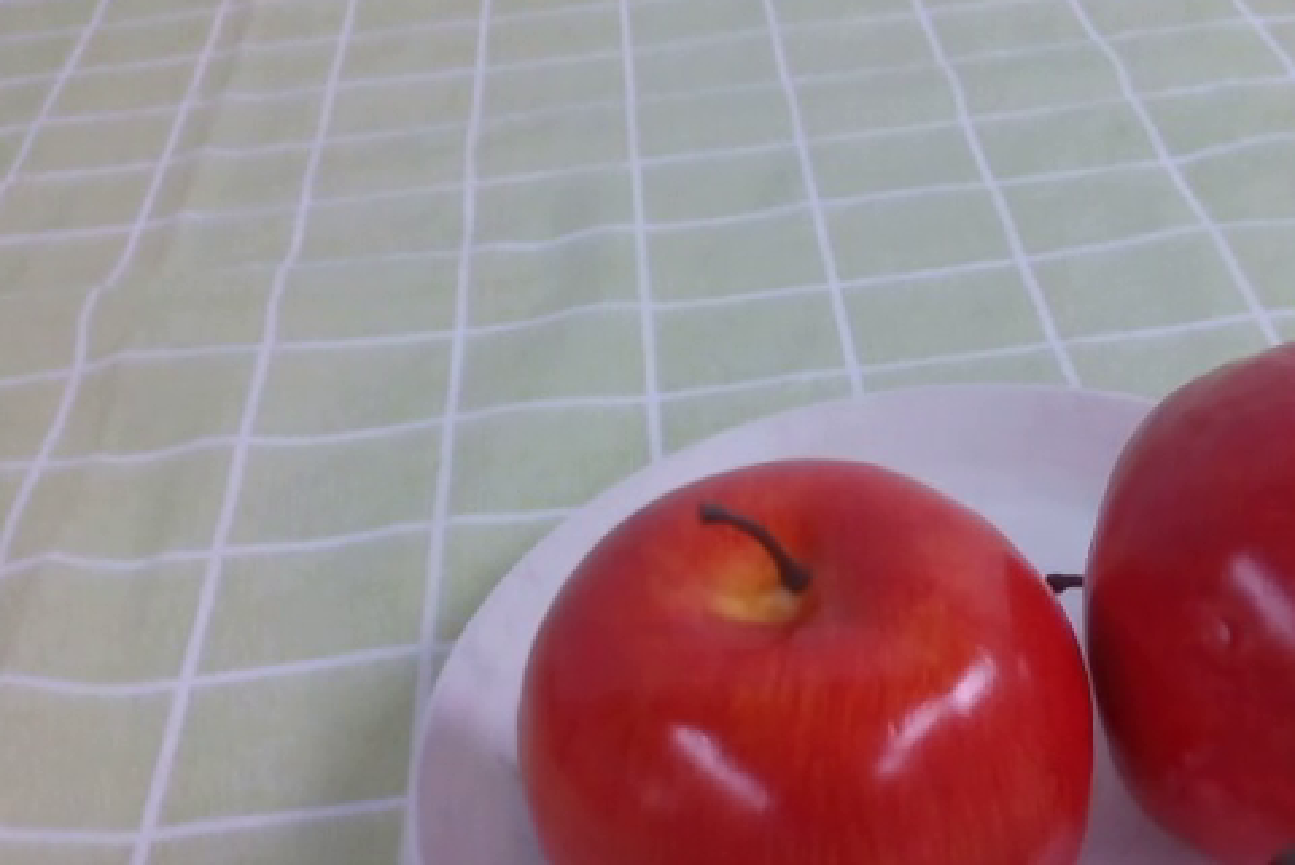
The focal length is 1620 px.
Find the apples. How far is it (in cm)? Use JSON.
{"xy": [803, 737], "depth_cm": 20.0}
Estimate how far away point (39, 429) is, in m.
0.394
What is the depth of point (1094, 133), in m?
0.459
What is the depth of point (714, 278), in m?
0.420
